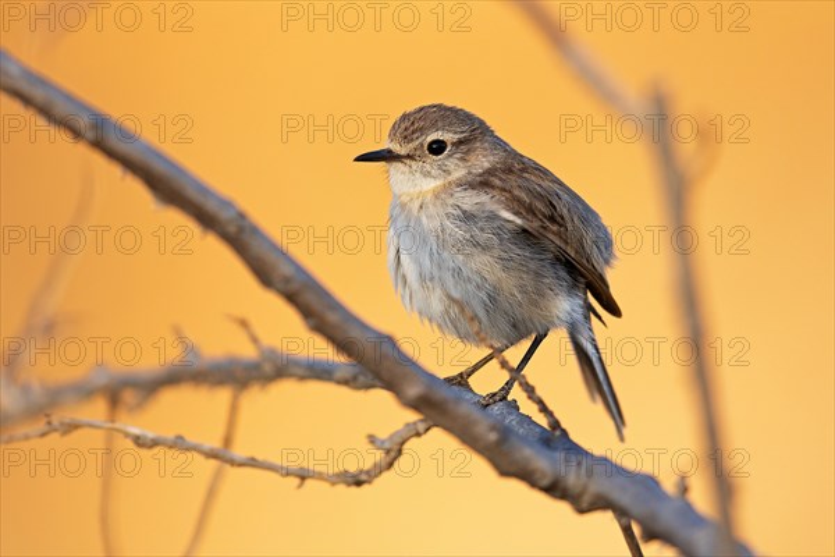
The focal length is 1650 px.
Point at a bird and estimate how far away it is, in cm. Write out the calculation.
Position in the image: (493, 242)
Edges: (393, 123), (624, 426)
Size in pixels = sqrt((624 - 393)**2 + (426 - 123)**2) = 381 px
True size ~ 11.0 cm
Depth = focal length * true size / size in pixels = 1650 * 11.0 / 381 = 47.6 cm
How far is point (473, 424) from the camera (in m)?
0.248
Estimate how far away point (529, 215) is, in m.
0.475
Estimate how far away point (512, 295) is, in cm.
46.4
